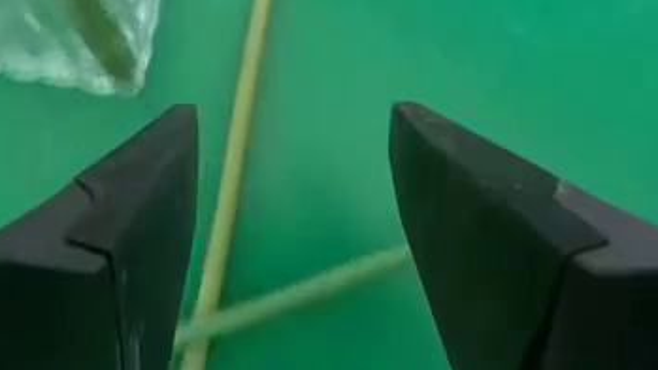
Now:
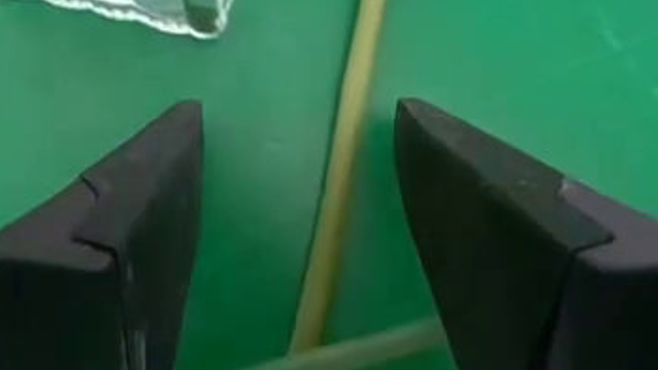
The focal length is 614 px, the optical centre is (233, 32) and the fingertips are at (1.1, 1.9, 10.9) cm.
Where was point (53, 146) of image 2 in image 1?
[13, 187]
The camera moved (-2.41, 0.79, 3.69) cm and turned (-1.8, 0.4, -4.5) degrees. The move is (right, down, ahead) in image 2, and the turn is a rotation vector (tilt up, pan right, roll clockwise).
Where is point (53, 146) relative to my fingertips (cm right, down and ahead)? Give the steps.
Same point in image 1: (13, 187)
Lens distortion: small
With the camera's turn undone = (13, 187) rotated by (1.8, -0.4, 4.5) degrees = (-1, 149)
Disparity in x = -1 - 53 = -54 px
Pixels from centre = -1 - 233 = -234 px
Depth = (focal length * move right - pixels from centre * move ahead) / disparity = (614 * (-2.41) - (-234) * 3.69) / (-54) = (-1479.74 - (-863.46)) / (-54) = -616.28 / (-54) = 11.4 cm
Right of the camera = (x - centre x) * depth / focal length = (53 - 233) * 11.4 / 614 = -3.3 cm
Down from the camera = (y - centre y) * depth / focal length = (146 - 32) * 11.4 / 614 = 2.1 cm
From the fingertips = (right, down, depth) - fingertips = (-3.3, 2.1, 11.4) - (1.1, 1.9, 10.9) = (-4.4, 0.2, 0.5) cm
Is that point where the fingertips would close? maybe
